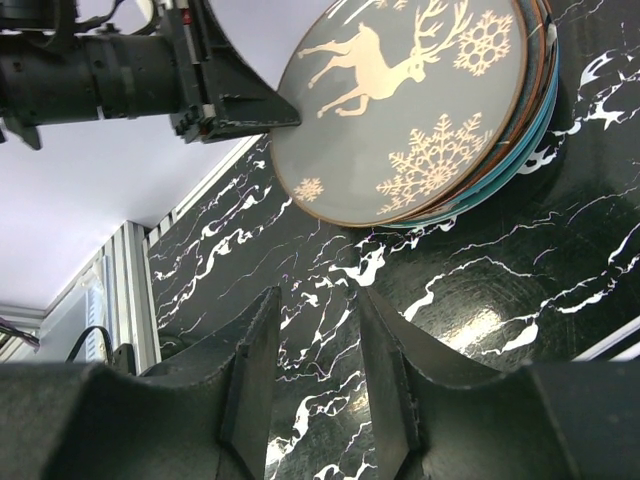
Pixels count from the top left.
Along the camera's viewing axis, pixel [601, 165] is 253 millimeters out.
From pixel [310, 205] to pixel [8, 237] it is 542 millimeters.
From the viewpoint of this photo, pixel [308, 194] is 324 millimeters away.
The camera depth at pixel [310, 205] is 318 millimeters.
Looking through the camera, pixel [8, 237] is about 589 millimeters away.
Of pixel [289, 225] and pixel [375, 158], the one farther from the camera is pixel [289, 225].
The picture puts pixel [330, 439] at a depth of 311 millimeters.
